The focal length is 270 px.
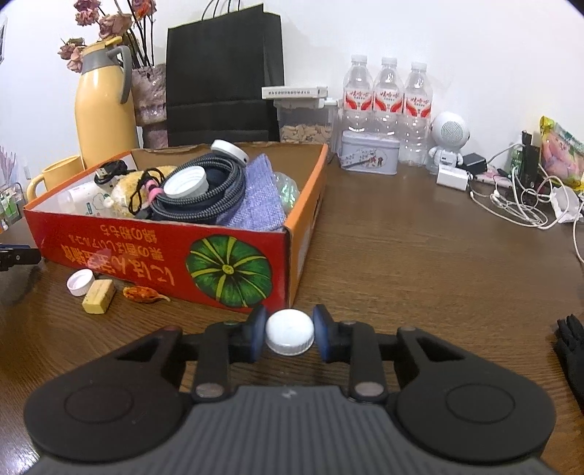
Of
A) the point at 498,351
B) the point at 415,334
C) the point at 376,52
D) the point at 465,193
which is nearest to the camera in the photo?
the point at 415,334

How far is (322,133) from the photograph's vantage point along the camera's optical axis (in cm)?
46.8

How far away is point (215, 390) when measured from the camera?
0.056 metres

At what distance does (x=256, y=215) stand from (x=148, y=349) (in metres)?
0.152

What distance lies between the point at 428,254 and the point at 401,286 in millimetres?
64

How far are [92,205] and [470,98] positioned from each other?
70.3cm

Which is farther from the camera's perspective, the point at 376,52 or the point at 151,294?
the point at 376,52

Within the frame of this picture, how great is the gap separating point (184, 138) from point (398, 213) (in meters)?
0.480

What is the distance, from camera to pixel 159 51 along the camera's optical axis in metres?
0.540

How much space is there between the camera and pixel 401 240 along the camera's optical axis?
269mm

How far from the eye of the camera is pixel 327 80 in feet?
1.683

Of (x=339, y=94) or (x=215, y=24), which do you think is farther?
(x=339, y=94)

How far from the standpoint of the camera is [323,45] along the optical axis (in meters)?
0.471

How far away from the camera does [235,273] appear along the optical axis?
16.5cm

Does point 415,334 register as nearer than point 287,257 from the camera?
Yes

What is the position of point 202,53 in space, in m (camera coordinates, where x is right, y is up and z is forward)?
(-0.184, 0.393, 0.442)

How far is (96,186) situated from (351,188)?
34.9 centimetres

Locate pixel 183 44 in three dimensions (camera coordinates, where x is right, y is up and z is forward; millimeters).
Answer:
(-233, 429, 438)

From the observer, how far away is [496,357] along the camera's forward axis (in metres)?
0.140

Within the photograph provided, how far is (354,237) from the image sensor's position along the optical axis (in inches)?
10.84

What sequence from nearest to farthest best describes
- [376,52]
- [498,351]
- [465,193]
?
[498,351], [465,193], [376,52]

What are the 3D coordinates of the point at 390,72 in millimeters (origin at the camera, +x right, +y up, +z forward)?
(198, 345, 445)

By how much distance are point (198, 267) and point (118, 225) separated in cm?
6.8
